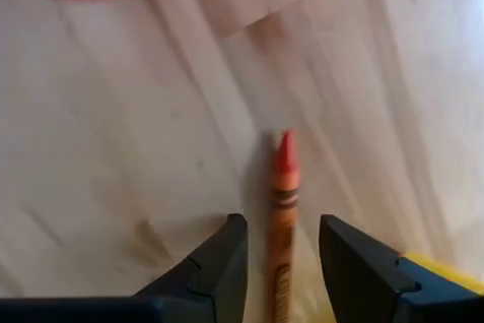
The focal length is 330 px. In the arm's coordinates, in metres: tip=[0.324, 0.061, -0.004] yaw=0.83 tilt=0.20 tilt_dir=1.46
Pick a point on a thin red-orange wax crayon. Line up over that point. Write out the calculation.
Thin red-orange wax crayon: pixel (279, 233)
Spot straight below the gripper: (288, 225)
Error right in the image ≈ -0.003 m
Error up in the image ≈ -0.003 m
Image right, in the arm's axes = (cos(yaw), sin(yaw)) = (cos(0.83), sin(0.83)) = (0.675, 0.738)
Image up, in the arm's axes = (-sin(yaw), cos(yaw)) = (-0.738, 0.675)
Move = error right * image right + error up * image up = -0.003 * (0.675, 0.738) + (-0.003) * (-0.738, 0.675) = (0.000, -0.004) m
Target = tip + move = (0.324, 0.061) + (0.000, -0.004) = (0.324, 0.057) m
Distance to move = sqrt(0.000^2 + (-0.004)^2) = 0.004 m
Already lined up (within 0.02 m)? 0.004 < 0.02, so yes
